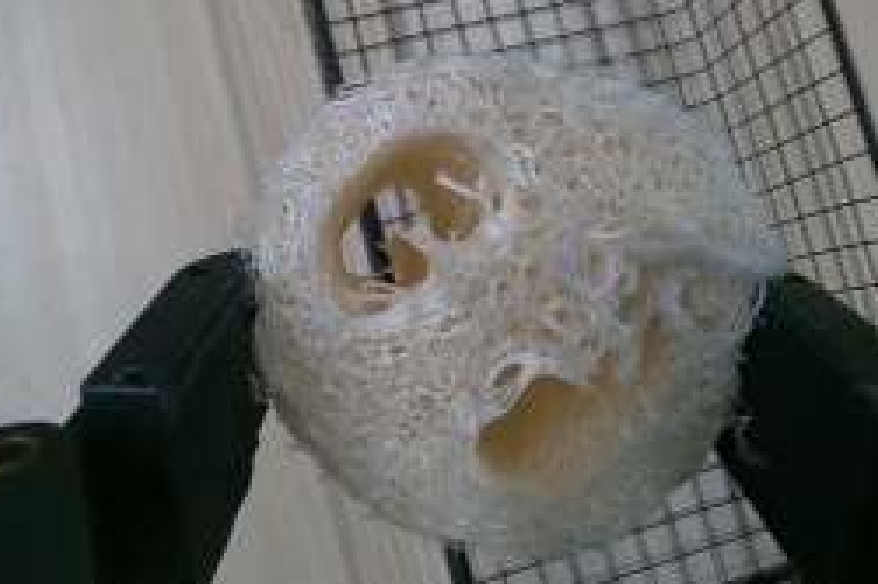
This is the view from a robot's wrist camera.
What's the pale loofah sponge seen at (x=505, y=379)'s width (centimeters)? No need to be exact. 5 cm
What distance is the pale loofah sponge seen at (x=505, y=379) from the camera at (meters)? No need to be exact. 0.08 m
